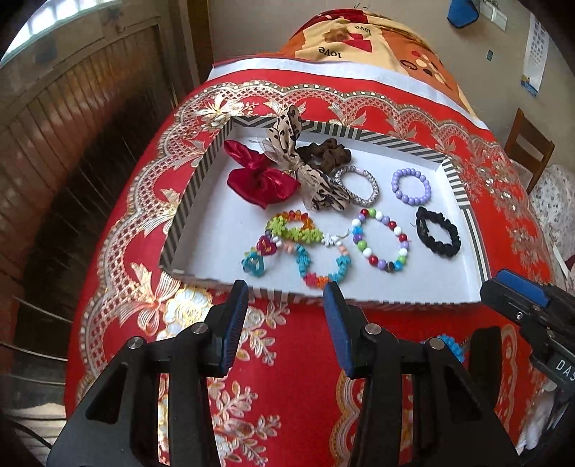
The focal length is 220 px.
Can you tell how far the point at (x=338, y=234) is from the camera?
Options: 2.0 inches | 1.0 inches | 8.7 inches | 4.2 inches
8.7 inches
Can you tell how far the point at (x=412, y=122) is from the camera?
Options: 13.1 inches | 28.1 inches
13.1 inches
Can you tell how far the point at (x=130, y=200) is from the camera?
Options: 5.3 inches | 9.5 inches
9.5 inches
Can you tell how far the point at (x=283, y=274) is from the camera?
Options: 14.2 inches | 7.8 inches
7.8 inches
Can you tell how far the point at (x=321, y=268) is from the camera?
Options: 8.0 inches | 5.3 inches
8.0 inches
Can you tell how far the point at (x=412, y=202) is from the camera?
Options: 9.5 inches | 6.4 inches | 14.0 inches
9.5 inches
